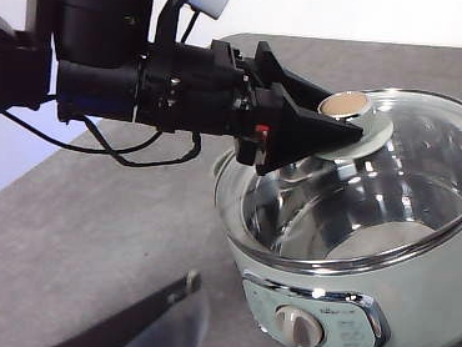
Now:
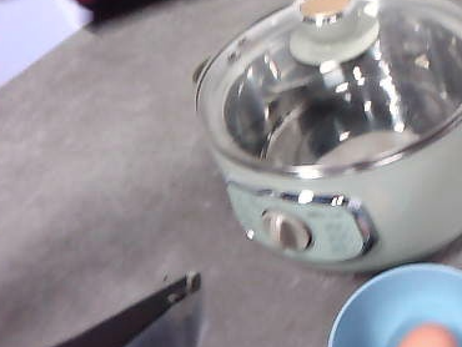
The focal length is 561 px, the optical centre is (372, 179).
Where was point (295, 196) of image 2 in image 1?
[309, 292]
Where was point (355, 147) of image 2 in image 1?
[367, 238]
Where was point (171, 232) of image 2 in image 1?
hidden
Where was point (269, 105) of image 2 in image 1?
[284, 196]
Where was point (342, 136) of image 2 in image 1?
[354, 227]
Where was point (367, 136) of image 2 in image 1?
[379, 227]
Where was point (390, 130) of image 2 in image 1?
[401, 222]
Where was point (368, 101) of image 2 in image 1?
[381, 193]
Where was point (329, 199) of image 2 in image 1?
[341, 295]
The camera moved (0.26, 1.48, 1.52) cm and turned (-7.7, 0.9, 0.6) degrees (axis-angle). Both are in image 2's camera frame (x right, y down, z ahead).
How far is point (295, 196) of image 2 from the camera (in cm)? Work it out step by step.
In image 1: (309, 292)
Lens distortion: small
Without the rotation = (309, 292) rotated by (7.7, -0.9, -0.6) degrees = (302, 216)
Disparity in y = 216 − 196 = 20 px
Pixels from centre = 216 − 179 = 37 px
Depth = (focal length × move down − pixels from centre × move ahead) ÷ disparity = (561 × 1.48 − 37 × 1.52) ÷ 20 = (830.28 − 56.24) ÷ 20 = 774.04 ÷ 20 = 38.7 cm
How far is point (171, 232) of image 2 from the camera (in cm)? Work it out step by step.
In image 1: hidden, so can't triangulate
Estimated depth ≈ 54.6 cm
